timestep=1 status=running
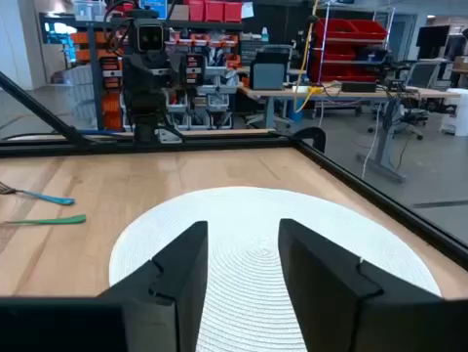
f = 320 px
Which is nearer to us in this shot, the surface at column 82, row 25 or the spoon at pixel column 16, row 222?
The spoon at pixel column 16, row 222 is closer.
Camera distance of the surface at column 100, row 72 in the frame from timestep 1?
Looks like 2.43 m.
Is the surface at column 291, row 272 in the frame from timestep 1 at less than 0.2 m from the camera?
yep
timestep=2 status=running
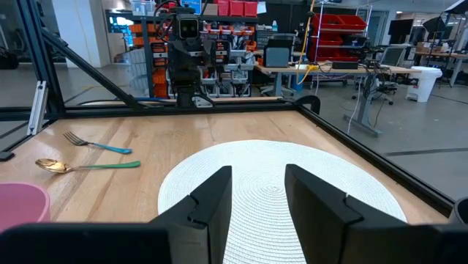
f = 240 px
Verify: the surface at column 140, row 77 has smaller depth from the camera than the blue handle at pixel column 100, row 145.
nope
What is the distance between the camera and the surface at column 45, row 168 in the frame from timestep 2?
Around 0.40 m.
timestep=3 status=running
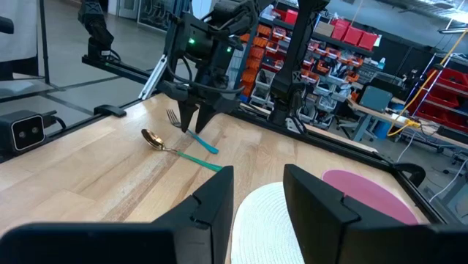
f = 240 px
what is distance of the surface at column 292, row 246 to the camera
Close to 0.33 m.
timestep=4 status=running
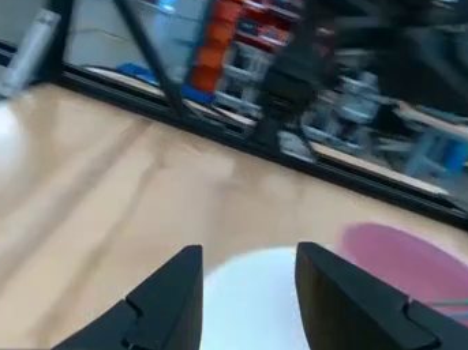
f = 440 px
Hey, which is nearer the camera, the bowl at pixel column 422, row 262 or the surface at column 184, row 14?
Closer: the bowl at pixel column 422, row 262
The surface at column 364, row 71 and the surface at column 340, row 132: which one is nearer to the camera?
The surface at column 364, row 71 is closer.
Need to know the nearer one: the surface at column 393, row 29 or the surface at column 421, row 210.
The surface at column 393, row 29.
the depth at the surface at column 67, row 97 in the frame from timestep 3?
Looks like 2.42 m.
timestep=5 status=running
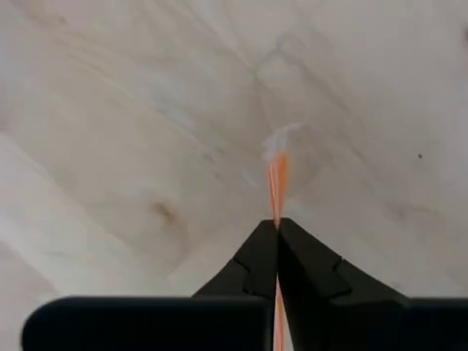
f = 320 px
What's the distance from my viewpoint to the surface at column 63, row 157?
It's 0.13 m away.
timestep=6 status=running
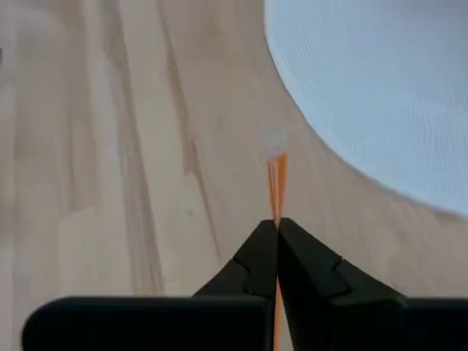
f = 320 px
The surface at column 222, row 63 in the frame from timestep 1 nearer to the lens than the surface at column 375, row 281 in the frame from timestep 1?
nope
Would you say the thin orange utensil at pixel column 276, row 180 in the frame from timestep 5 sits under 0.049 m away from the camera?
nope
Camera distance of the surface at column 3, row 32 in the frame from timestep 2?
Close to 4.12 m.
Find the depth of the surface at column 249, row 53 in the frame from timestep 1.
Around 2.50 m.
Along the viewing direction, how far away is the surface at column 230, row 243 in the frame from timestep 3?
Around 0.30 m.
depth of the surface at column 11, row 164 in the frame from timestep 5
It's roughly 0.14 m from the lens.
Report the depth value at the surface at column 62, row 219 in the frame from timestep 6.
0.27 m or so.
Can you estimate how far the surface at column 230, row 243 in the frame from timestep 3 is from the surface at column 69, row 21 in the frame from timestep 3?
My estimate is 5.96 m.
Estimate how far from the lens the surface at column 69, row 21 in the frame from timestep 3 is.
Roughly 4.66 m.
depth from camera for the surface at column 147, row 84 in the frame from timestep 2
2.66 m or so.
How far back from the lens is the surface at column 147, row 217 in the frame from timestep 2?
The surface at column 147, row 217 in the frame from timestep 2 sits about 0.32 m away.
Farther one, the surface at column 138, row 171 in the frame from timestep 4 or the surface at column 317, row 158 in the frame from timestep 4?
the surface at column 317, row 158 in the frame from timestep 4
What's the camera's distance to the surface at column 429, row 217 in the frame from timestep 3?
Maybe 0.52 m.
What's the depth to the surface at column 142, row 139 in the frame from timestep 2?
I'd estimate 0.56 m.
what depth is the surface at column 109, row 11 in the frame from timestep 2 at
About 4.63 m from the camera.
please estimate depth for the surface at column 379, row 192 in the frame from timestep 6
That's 0.19 m.
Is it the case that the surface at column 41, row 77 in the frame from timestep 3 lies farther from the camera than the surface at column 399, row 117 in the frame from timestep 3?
yep
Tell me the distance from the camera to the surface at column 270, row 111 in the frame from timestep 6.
Roughly 0.23 m from the viewpoint.
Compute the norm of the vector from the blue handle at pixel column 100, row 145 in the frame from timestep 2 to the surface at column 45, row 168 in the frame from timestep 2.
Approximately 0.13 m.
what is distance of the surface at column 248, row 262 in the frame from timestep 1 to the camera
Looks like 0.35 m.
